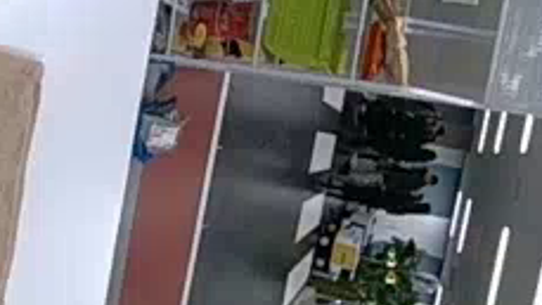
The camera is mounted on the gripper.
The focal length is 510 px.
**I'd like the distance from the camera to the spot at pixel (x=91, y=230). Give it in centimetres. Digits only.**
51.6

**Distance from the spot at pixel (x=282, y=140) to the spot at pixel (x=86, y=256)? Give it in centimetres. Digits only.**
448.2

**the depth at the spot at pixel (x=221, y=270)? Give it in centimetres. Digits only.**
388.7

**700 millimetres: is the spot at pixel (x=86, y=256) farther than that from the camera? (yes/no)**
no

